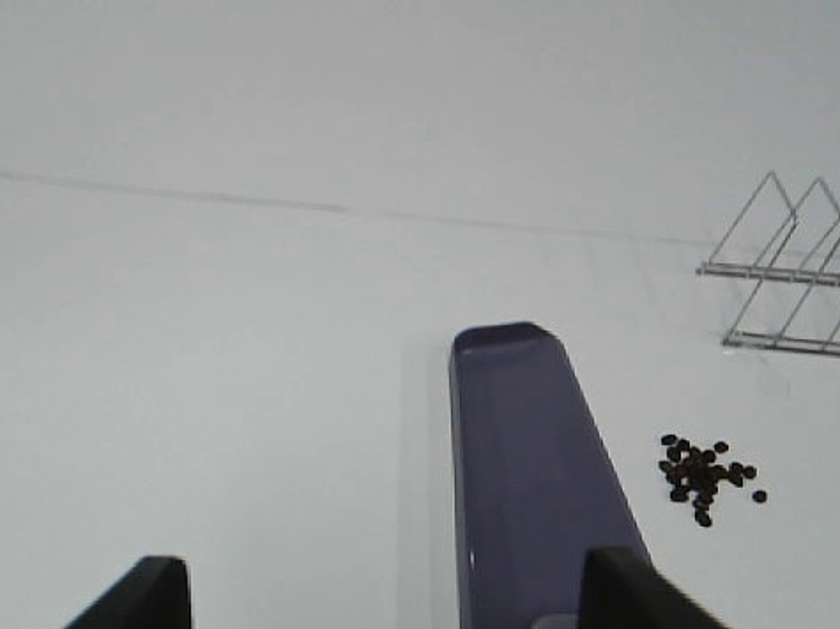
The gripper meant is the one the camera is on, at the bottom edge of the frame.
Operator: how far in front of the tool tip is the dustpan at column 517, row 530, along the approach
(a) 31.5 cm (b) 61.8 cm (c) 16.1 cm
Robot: (a) 31.5 cm
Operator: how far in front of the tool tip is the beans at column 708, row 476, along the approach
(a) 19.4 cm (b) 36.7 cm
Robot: (b) 36.7 cm
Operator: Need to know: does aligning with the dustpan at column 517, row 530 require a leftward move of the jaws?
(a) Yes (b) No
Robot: (b) No
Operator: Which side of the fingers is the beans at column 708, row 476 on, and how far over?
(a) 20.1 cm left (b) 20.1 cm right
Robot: (b) 20.1 cm right
